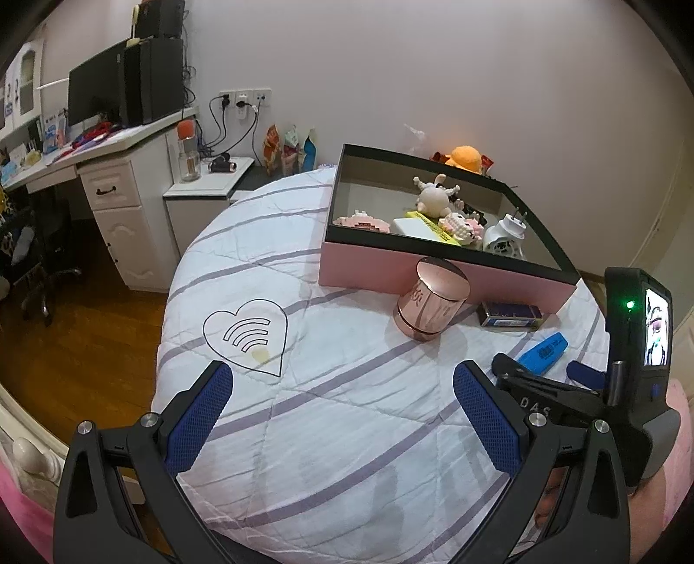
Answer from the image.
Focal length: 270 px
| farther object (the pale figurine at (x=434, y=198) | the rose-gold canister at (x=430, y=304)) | The pale figurine. |
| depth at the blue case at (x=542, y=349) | 19.0 centimetres. |
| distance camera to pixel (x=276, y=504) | 10.7 centimetres. |
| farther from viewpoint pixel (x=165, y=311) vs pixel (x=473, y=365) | Pixel (x=165, y=311). |
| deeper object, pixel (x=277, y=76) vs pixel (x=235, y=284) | Pixel (x=277, y=76). |
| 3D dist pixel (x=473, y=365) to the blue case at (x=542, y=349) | 16.2 centimetres. |
